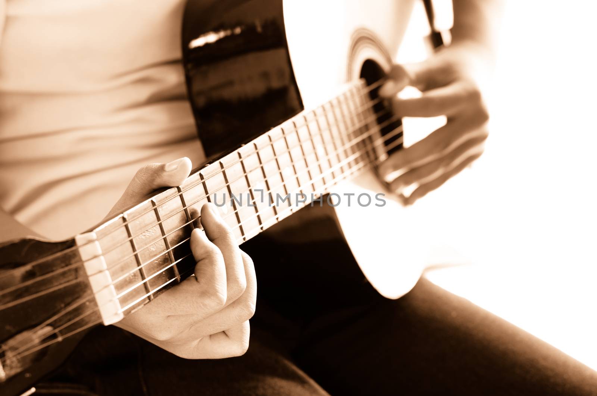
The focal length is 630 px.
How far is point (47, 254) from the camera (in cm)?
32.7
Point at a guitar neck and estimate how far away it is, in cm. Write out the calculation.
Position in the image: (238, 198)
Edges: (90, 281), (377, 114)
Apparent span = sqrt((377 - 90)^2 + (281 - 114)^2) = 332 px
Actual span: about 22.0 cm
Depth = focal length * actual span / apparent span = 630 * 22.0 / 332 = 41.7 cm
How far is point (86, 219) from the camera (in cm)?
50.3
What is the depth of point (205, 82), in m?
0.495
